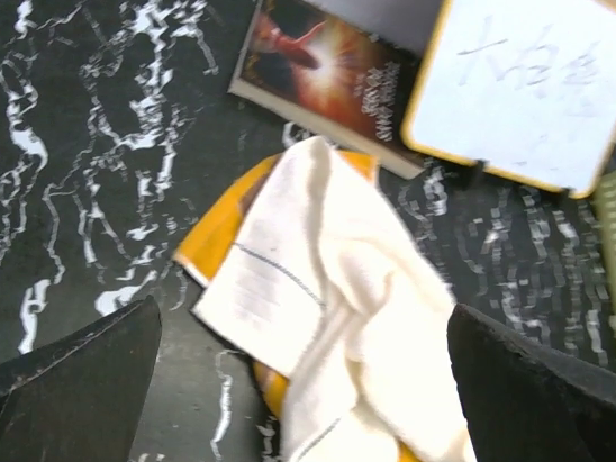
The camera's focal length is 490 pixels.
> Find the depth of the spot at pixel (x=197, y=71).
440 mm
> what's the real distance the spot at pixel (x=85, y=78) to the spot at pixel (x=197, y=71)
95 mm
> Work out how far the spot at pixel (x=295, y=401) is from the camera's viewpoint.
345 mm
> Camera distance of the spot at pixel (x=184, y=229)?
392 mm
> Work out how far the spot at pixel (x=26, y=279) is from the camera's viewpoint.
330 mm
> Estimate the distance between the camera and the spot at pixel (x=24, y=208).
343 mm
